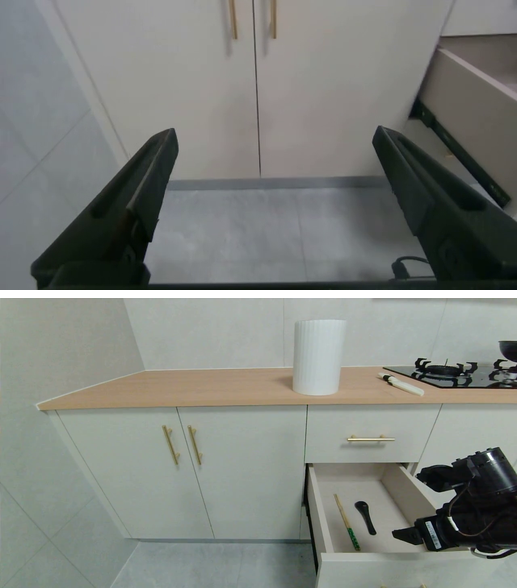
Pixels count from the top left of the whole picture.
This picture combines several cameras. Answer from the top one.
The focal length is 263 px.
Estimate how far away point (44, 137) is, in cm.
53.0
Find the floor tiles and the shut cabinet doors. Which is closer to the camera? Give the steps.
Floor tiles: pixel (266, 234), depth ≈ 84.4 cm
Shut cabinet doors: pixel (339, 80), depth ≈ 64.3 cm
Depths: 64.3 < 84.4
Closer: shut cabinet doors
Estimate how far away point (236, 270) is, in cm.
75.5
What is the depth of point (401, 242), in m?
0.802
